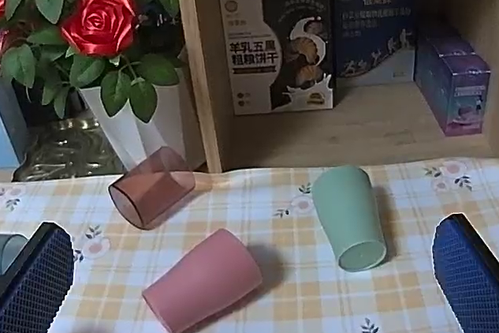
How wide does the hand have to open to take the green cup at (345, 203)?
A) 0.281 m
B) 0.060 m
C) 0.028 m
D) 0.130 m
B) 0.060 m

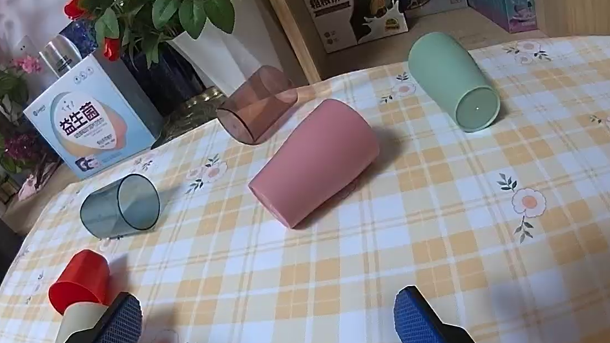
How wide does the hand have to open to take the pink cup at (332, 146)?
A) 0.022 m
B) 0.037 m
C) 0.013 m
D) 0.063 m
D) 0.063 m

